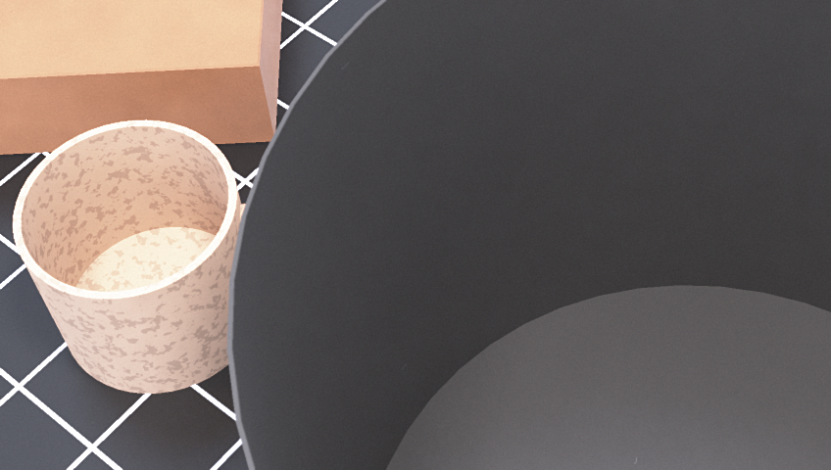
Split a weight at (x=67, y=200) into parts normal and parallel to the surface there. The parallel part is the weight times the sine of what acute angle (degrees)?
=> 90
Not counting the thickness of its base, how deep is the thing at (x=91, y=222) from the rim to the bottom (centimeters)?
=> 6.0
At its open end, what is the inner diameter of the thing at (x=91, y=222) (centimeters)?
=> 7.0
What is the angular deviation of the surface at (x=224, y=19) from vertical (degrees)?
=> 90
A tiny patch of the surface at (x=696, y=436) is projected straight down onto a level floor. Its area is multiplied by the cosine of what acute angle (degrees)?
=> 0
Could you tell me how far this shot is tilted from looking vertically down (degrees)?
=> 36
